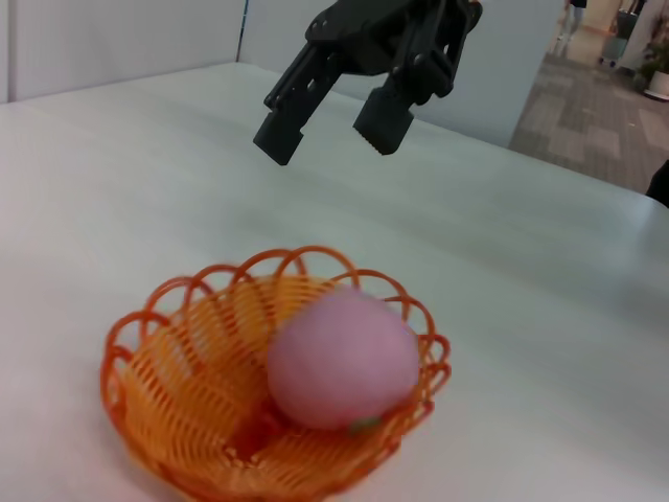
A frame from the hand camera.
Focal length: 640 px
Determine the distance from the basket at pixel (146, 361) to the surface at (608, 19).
405 cm
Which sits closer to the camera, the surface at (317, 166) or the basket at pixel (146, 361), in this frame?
The basket at pixel (146, 361)
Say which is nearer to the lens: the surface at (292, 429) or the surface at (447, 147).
The surface at (292, 429)
